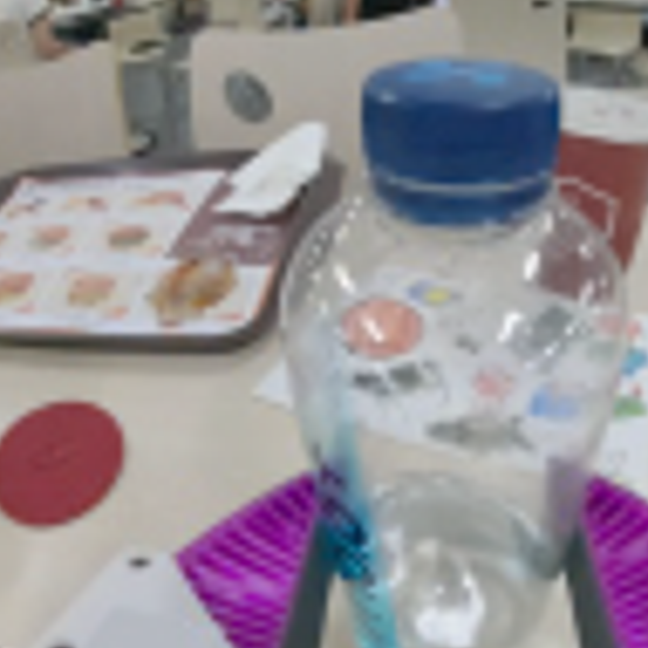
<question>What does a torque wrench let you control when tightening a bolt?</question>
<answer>how much torque is applied</answer>
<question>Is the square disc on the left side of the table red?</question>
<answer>The disc on the left is red, but it's round, not square.</answer>
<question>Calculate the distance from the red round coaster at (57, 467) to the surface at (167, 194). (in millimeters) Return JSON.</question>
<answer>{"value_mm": 316}</answer>
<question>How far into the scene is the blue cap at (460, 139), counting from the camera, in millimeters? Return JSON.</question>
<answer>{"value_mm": 70}</answer>
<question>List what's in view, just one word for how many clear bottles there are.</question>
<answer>One</answer>
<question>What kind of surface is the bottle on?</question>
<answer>a light beige tabletop</answer>
